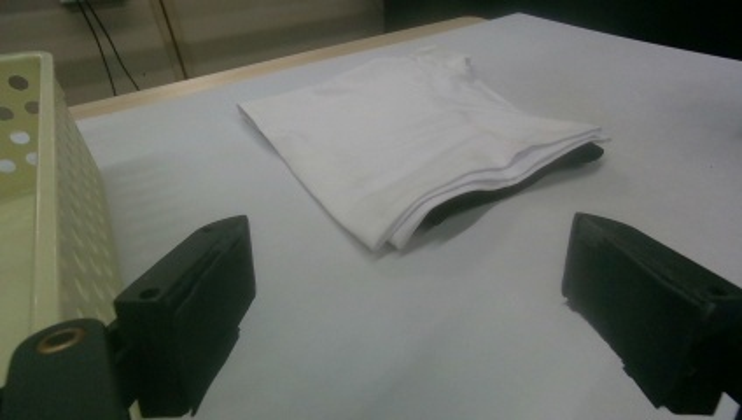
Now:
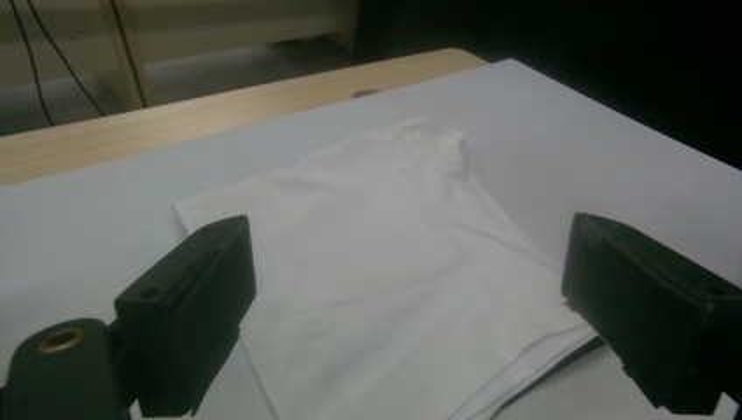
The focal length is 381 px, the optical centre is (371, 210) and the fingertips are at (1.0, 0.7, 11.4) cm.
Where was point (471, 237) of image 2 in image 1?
[474, 110]
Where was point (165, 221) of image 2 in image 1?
[232, 120]
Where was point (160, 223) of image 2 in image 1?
[228, 121]
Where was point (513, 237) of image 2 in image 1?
[509, 108]
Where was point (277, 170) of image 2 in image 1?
[315, 86]
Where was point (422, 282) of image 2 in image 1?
[431, 134]
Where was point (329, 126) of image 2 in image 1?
[355, 61]
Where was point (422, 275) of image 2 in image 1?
[431, 131]
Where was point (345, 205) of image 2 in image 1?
[369, 100]
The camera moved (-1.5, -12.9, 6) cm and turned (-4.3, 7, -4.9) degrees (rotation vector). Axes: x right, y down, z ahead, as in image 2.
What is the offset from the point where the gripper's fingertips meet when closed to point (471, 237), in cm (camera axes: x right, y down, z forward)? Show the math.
Match in image 1: (474, 110)
Lens distortion: small
Without the rotation = (474, 110) rotated by (4.3, -7, 4.9) degrees = (436, 89)
Shift in y = 89 − 237 = -148 px
Pixels from centre = 89 − 210 = -121 px
Depth = (focal length × move down − pixels from centre × move ahead) / shift = (381 × (-12.9) − (-121) × 6) / (-148) = (-4914.9 − (-726)) / (-148) = -4188.9 / (-148) = 28.3 cm
Right of the camera = (x − centre x) × depth / focal length = (471 − 371) × 28.3 / 381 = 7.4 cm
Down from the camera = (y − centre y) × depth / focal length = (237 − 210) × 28.3 / 381 = 2.0 cm
Offset = (right, down, depth) − fingertips = (7.4, 2.0, 28.3) − (1.0, 0.7, 11.4) = (6.4, 1.3, 16.9) cm
Is that point where the fingertips would close? no
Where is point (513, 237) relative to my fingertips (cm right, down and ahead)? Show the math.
Match in image 1: (509, 108)
Lens distortion: small
Without the rotation = (509, 108) rotated by (4.3, -7, 4.9) degrees = (470, 91)
Shift in y = 91 − 237 = -146 px
Pixels from centre = 91 − 210 = -119 px
Depth = (focal length × move down − pixels from centre × move ahead) / shift = (381 × (-12.9) − (-119) × 6) / (-146) = (-4914.9 − (-714)) / (-146) = -4200.9 / (-146) = 28.8 cm
Right of the camera = (x − centre x) × depth / focal length = (513 − 371) × 28.8 / 381 = 10.7 cm
Down from the camera = (y − centre y) × depth / focal length = (237 − 210) × 28.8 / 381 = 2.0 cm
Offset = (right, down, depth) − fingertips = (10.7, 2.0, 28.8) − (1.0, 0.7, 11.4) = (9.7, 1.3, 17.4) cm
Is that point where the fingertips would close? no
